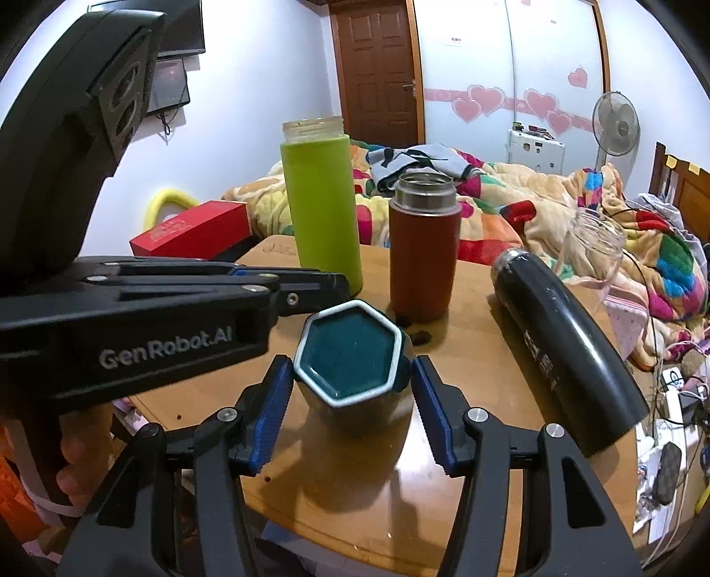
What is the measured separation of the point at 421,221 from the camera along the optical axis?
0.633 feet

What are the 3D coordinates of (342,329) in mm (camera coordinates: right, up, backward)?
(-3, -16, -122)

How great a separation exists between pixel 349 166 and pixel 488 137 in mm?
2102

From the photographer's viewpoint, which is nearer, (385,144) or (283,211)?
(283,211)

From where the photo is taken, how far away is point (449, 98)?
160.4 centimetres

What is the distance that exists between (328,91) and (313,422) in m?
3.12

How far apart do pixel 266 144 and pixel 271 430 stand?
2.12m

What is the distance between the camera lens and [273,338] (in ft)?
0.84

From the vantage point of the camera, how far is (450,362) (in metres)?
0.21

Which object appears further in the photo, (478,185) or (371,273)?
(478,185)

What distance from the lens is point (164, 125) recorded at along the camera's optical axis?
959 mm

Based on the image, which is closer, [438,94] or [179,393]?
[179,393]

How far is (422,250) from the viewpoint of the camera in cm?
20.8

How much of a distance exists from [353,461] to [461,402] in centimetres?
11.0

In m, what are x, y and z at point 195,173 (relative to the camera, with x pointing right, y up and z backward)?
(-0.870, 0.679, -1.258)

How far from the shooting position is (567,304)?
6.62 inches

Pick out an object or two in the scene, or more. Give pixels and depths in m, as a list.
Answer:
- wooden table (479, 354): 0.218 m
- dark teal hexagonal cup (349, 361): 0.112 m

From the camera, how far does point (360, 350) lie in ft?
0.38
